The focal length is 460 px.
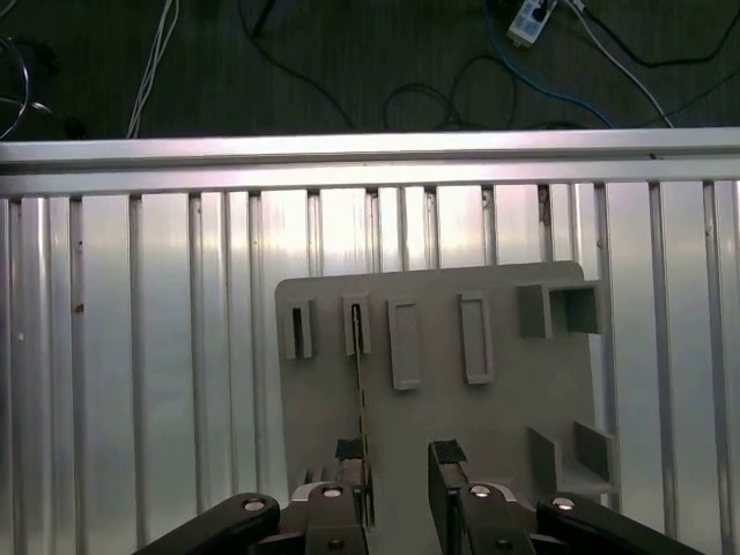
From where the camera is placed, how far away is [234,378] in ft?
1.003

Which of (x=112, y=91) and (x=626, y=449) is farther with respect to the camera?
(x=112, y=91)

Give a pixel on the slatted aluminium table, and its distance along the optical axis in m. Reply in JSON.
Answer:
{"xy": [139, 346], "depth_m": 0.305}

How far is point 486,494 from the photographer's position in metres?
0.112

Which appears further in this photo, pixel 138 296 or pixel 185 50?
pixel 185 50

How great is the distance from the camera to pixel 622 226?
0.319 meters

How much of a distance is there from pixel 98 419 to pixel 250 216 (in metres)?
0.168

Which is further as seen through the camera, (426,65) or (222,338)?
(426,65)

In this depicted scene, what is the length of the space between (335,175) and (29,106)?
1.198 meters

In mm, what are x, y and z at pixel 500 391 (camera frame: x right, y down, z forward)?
(87, 72, 303)

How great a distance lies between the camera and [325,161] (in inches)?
12.58

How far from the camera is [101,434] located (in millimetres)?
300

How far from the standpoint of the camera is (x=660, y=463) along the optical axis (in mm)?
313

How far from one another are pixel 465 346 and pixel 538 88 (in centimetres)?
109.8

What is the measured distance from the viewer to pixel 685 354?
0.317 m

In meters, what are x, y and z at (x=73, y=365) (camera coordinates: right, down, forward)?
(-0.197, 0.055, 0.301)

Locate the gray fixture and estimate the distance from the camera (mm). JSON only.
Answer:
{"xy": [509, 416], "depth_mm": 303}

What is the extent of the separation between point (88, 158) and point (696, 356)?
0.439 meters

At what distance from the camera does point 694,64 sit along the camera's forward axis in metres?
1.196
